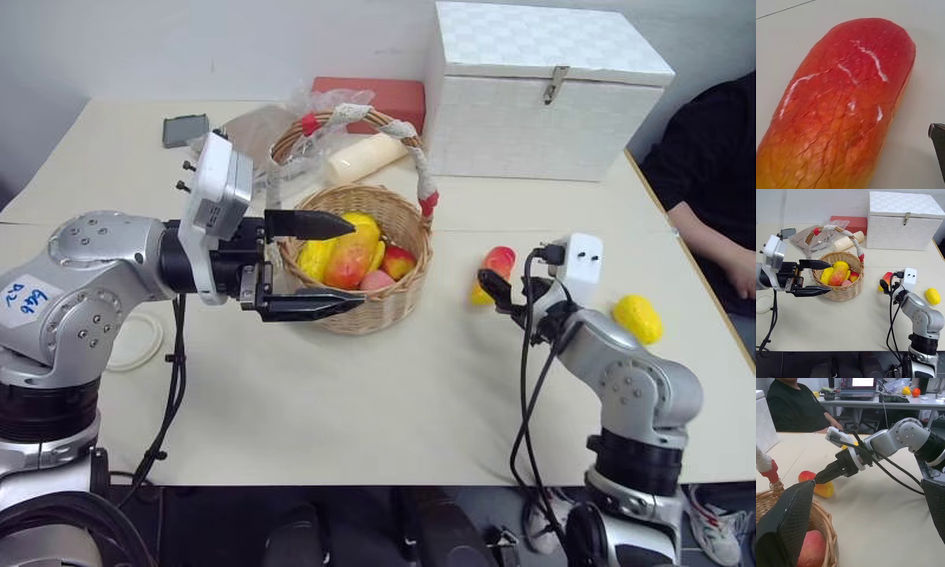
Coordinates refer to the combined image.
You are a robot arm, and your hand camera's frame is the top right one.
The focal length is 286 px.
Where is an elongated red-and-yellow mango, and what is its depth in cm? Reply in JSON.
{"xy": [819, 146], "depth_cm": 9.5}
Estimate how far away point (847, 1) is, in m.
0.196
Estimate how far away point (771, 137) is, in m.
0.106
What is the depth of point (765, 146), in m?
0.106
